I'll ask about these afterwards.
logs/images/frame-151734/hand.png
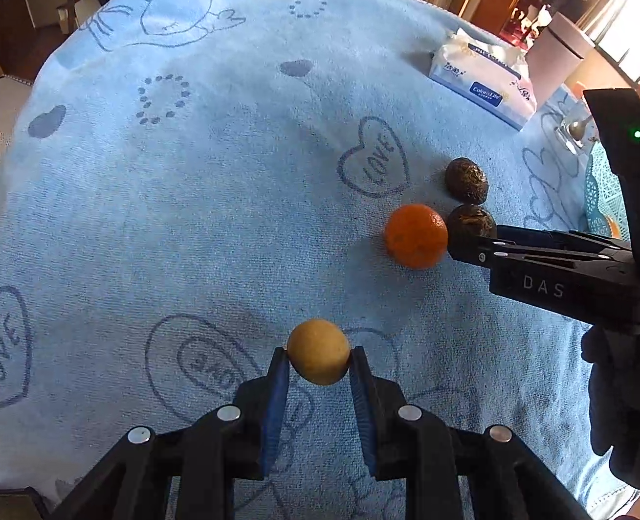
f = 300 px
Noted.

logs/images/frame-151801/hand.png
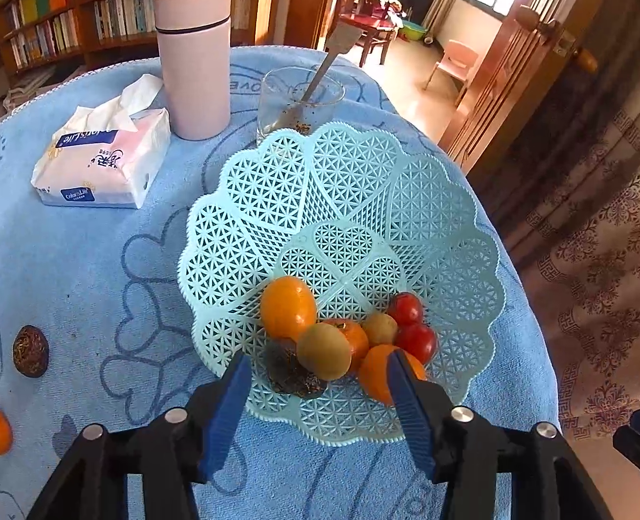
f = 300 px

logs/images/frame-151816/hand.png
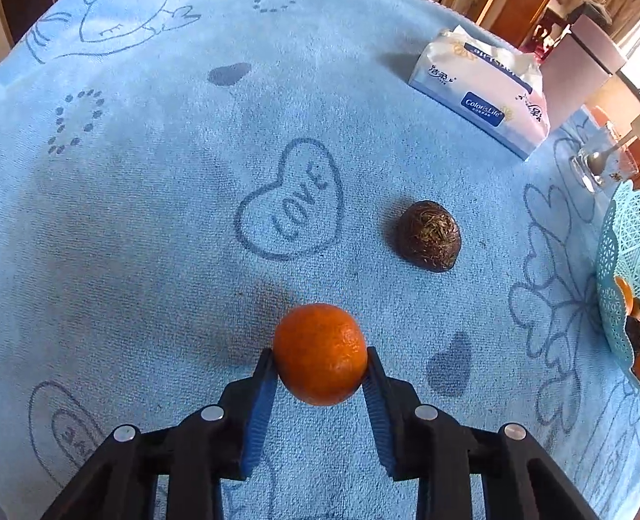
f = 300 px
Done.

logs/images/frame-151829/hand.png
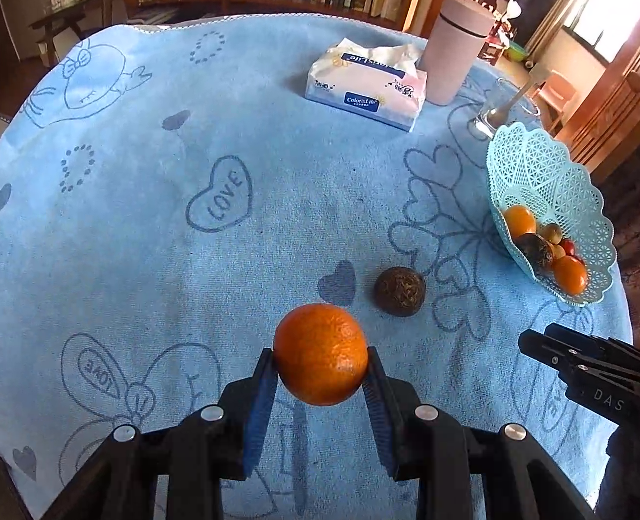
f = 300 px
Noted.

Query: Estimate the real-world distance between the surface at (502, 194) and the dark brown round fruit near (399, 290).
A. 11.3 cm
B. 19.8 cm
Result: B. 19.8 cm
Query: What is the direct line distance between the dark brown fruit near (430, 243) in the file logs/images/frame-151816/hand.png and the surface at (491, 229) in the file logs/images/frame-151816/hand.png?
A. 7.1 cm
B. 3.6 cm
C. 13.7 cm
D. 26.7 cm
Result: A. 7.1 cm
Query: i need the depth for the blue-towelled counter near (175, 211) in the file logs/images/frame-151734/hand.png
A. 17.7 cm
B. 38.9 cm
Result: A. 17.7 cm
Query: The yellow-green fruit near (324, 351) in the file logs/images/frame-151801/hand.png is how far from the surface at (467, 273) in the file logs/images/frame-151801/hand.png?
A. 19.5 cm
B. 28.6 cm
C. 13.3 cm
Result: C. 13.3 cm
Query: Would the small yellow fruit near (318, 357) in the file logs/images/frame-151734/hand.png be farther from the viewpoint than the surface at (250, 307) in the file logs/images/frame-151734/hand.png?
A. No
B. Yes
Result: A. No
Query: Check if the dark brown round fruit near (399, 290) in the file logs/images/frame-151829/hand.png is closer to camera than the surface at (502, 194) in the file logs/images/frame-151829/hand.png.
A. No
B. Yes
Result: B. Yes
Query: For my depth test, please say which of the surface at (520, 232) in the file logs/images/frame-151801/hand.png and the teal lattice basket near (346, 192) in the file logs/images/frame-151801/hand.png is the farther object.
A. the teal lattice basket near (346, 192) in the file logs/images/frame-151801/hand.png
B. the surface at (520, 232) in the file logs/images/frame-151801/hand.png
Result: B. the surface at (520, 232) in the file logs/images/frame-151801/hand.png
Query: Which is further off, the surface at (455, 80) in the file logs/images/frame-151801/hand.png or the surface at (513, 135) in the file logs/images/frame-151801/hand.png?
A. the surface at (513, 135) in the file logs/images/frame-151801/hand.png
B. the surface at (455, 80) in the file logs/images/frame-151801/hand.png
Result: B. the surface at (455, 80) in the file logs/images/frame-151801/hand.png
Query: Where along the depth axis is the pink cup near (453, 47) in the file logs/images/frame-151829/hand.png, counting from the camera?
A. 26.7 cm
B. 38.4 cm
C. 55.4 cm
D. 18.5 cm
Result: A. 26.7 cm
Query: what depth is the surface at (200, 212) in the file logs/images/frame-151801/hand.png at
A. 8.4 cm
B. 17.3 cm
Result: B. 17.3 cm
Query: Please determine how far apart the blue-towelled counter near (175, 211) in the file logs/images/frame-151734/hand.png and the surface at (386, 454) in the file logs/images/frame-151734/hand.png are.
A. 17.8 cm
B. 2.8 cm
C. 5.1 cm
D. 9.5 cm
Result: A. 17.8 cm
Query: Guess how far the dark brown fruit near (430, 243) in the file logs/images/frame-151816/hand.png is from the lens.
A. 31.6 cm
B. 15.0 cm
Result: B. 15.0 cm
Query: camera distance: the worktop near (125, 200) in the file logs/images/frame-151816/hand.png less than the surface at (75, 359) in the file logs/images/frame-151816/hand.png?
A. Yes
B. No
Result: B. No
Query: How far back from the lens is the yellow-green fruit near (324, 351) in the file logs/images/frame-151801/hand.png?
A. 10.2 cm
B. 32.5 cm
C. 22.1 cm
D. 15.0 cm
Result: D. 15.0 cm
